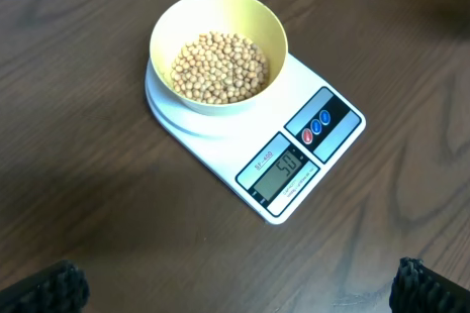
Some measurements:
| the pale yellow-green bowl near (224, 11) depth along approach from the jaw tips | 28 cm |
| the display depth along approach from the jaw tips | 21 cm |
| the white scale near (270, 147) depth along approach from the jaw tips | 22 cm |
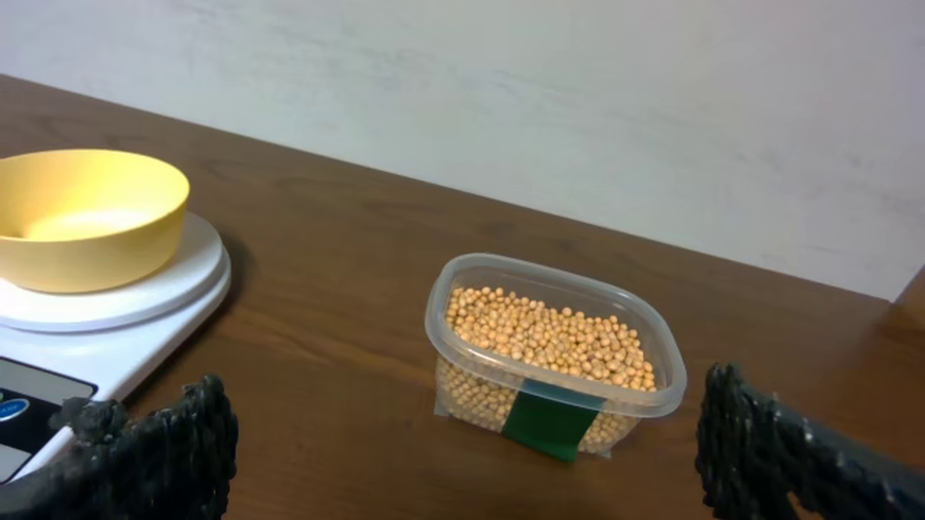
| the scale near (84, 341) depth along approach from the jaw tips | 15 cm |
| the bowl near (91, 201) depth along approach from the jaw tips | 24 cm |
